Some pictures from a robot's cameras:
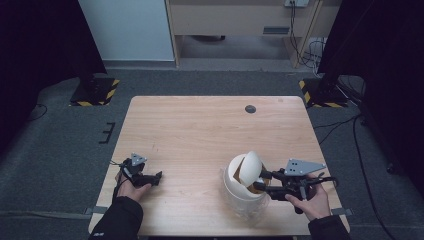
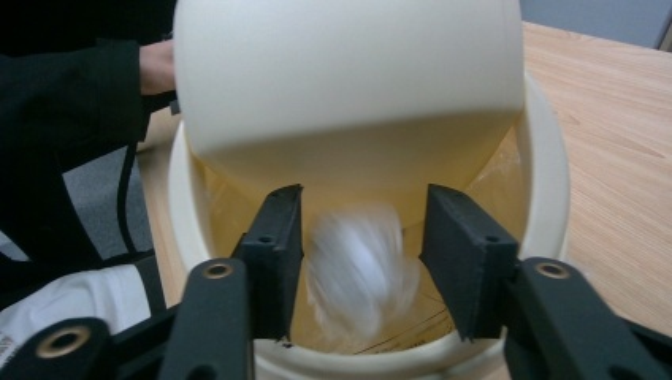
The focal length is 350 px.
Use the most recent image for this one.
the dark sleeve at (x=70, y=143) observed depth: 34.7 cm.
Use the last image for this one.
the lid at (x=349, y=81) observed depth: 9.0 cm.
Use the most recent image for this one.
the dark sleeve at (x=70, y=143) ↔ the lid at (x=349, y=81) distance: 37.5 cm.
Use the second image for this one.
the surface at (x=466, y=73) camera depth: 8.8 cm.
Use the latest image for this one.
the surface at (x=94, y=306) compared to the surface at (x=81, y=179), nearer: The surface at (x=94, y=306).
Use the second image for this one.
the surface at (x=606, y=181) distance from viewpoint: 28.4 cm.
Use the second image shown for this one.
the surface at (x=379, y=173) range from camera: 10.6 cm.
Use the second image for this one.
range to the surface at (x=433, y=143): 9.8 cm.
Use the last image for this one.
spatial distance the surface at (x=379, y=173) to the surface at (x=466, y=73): 3.7 cm.
